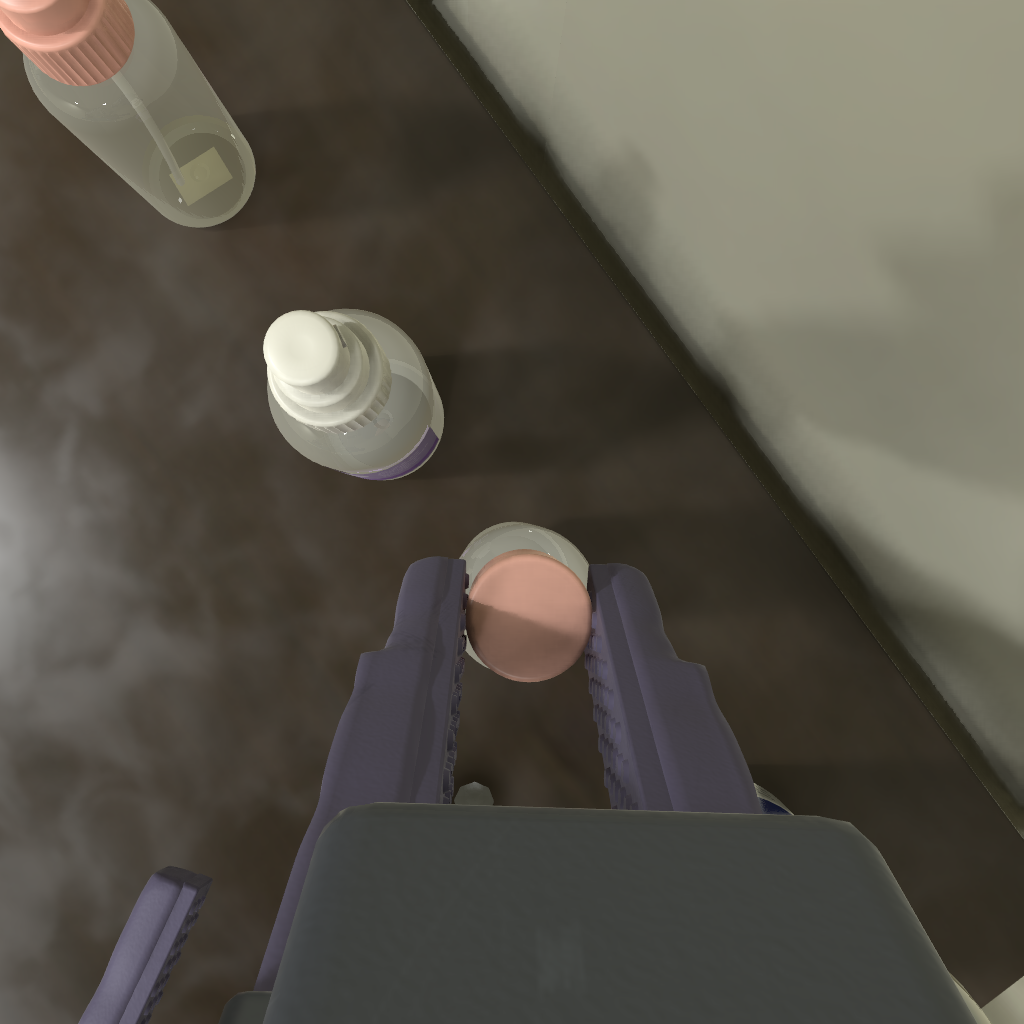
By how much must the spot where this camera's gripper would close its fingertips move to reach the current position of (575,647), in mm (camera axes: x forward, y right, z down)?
(-18, 8, 6)

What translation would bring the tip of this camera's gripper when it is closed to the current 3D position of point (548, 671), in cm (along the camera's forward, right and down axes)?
(-1.8, 0.4, 1.0)

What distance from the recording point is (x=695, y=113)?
0.583 feet

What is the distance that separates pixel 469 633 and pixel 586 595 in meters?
0.021

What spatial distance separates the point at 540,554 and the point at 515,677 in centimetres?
2.2

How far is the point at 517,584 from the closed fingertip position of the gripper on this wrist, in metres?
0.019

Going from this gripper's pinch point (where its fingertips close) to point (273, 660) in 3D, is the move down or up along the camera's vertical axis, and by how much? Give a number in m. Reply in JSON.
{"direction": "down", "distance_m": 0.028}

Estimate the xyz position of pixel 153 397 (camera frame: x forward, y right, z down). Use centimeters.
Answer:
(26.3, -10.8, -3.5)

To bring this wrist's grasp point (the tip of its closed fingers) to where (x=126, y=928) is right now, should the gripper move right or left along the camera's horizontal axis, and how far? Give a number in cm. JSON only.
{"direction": "left", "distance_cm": 8.4}

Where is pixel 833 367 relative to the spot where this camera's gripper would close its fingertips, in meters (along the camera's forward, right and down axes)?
(0.030, 0.071, -0.050)

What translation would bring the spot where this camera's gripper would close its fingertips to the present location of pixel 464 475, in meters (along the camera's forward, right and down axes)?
(0.097, -0.017, -0.028)

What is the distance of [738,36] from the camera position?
148 mm

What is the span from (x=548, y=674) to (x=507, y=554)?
0.079 ft

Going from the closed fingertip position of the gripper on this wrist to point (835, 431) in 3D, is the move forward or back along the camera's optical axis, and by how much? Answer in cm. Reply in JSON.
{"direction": "forward", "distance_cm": 5.2}

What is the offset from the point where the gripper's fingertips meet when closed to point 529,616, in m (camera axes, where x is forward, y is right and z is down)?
(-0.018, 0.000, 0.001)

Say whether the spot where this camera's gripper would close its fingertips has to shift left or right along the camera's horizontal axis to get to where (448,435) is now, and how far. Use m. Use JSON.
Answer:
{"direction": "left", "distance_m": 0.022}

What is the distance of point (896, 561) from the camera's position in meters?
0.241

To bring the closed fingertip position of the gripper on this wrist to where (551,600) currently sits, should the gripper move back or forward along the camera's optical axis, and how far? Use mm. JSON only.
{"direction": "back", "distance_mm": 18}

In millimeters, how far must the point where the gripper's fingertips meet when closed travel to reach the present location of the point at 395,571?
104

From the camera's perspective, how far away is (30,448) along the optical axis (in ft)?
0.859
